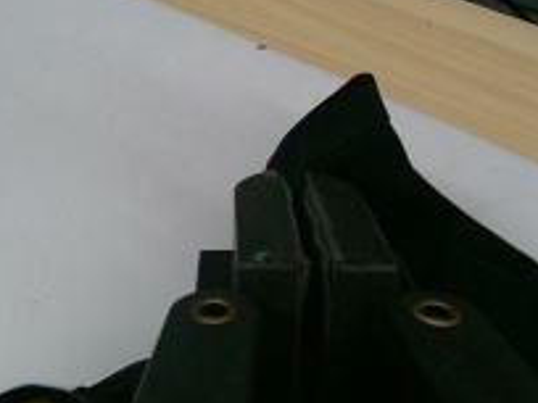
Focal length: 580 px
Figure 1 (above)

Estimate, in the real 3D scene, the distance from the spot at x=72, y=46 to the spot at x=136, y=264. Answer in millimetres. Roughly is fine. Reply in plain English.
The spot at x=72, y=46 and the spot at x=136, y=264 sit about 107mm from each other.
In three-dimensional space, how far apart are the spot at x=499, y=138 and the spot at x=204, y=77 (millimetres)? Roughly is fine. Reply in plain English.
Straight-line distance, the spot at x=499, y=138 to the spot at x=204, y=77: 117mm.
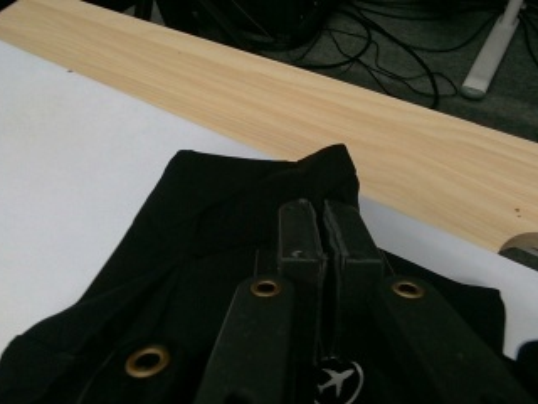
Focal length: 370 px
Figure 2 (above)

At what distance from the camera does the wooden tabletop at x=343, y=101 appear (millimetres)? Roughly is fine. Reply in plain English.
The estimated depth of the wooden tabletop at x=343, y=101 from the camera is 262mm.
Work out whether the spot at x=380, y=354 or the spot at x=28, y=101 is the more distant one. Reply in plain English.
Of the spot at x=380, y=354 and the spot at x=28, y=101, the more remote from the camera is the spot at x=28, y=101.
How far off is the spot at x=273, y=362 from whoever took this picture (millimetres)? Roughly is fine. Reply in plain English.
The distance between the lens and the spot at x=273, y=362 is 53mm.
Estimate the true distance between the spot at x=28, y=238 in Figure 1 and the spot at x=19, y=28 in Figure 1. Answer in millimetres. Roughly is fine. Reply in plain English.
As the crow flies, the spot at x=28, y=238 in Figure 1 to the spot at x=19, y=28 in Figure 1 is 106mm.
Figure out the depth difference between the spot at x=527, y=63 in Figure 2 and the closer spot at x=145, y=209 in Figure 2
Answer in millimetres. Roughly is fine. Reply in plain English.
The additional distance from the camera to the spot at x=527, y=63 in Figure 2, beyond the spot at x=145, y=209 in Figure 2, is 918mm.
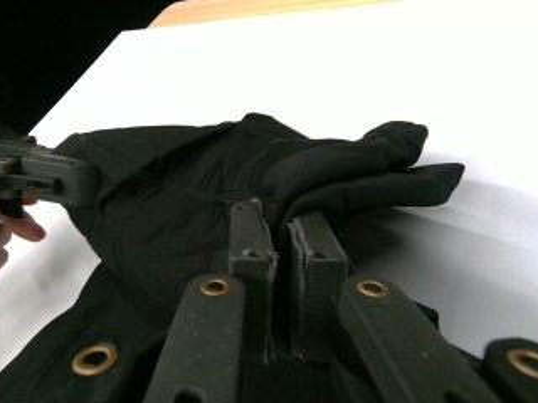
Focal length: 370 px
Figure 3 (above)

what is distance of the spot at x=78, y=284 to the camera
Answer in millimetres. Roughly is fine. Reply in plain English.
The z-distance from the camera to the spot at x=78, y=284 is 258mm.
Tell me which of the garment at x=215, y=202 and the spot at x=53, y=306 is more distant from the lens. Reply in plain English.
When the garment at x=215, y=202 and the spot at x=53, y=306 are compared by camera distance, the farther is the spot at x=53, y=306.
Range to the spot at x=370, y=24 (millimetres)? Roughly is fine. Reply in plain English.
The estimated depth of the spot at x=370, y=24 from the camera is 283mm.
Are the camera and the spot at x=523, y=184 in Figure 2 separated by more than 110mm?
Yes
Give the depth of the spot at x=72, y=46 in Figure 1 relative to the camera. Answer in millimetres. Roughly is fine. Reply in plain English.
By my estimate, the spot at x=72, y=46 in Figure 1 is 228mm from the camera.
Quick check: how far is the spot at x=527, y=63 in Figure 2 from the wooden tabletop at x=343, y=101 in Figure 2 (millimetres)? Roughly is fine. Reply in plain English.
The actual distance between the spot at x=527, y=63 in Figure 2 and the wooden tabletop at x=343, y=101 in Figure 2 is close to 1206mm.
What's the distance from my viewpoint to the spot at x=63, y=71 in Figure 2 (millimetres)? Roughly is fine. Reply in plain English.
Seen from the camera, the spot at x=63, y=71 in Figure 2 lies at a depth of 295mm.
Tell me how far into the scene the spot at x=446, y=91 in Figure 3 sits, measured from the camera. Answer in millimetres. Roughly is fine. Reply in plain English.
The distance from the camera to the spot at x=446, y=91 in Figure 3 comes out to 214mm.
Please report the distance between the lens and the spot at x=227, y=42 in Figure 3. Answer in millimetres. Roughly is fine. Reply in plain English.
The spot at x=227, y=42 in Figure 3 is at a depth of 376mm.
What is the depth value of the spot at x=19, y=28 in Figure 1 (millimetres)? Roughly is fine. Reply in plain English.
The spot at x=19, y=28 in Figure 1 sits 234mm from the camera.
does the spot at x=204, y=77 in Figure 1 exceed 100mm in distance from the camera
Yes
